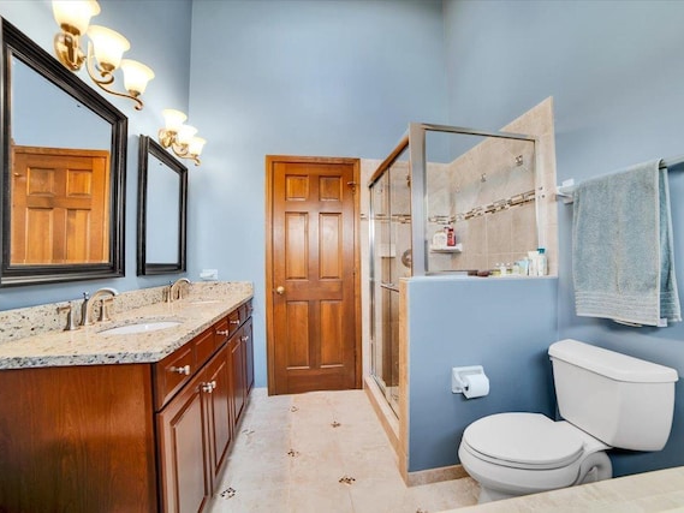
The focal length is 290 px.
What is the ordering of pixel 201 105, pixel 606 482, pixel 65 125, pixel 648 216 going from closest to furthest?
pixel 606 482 < pixel 648 216 < pixel 65 125 < pixel 201 105

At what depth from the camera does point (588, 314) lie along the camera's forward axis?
4.14 ft

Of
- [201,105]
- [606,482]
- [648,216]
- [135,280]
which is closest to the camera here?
[606,482]

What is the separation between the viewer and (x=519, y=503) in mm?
683

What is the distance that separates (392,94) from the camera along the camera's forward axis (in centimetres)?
275

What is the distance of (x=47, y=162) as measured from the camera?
1.19 metres

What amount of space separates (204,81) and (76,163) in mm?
1675

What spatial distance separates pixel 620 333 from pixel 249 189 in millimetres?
2626

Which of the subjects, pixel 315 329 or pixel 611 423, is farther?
pixel 315 329

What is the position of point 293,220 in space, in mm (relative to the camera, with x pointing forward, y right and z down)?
(2603, -416, -321)

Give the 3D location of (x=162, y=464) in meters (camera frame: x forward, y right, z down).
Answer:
(0.90, -0.53, 0.62)

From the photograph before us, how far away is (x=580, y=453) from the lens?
107cm

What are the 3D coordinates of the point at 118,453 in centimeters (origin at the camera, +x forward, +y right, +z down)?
(88, -64, 57)

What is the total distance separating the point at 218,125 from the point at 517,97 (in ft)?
7.68

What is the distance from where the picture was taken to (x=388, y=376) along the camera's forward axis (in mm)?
2164

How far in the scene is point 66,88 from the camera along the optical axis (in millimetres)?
1280

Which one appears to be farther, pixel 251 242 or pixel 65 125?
pixel 251 242

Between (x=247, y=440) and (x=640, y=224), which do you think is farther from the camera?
(x=247, y=440)

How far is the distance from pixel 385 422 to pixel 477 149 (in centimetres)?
211

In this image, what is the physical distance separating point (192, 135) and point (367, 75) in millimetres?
1656

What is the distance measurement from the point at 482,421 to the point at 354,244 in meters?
1.67

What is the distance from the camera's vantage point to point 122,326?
1360 mm

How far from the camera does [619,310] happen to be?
3.72ft
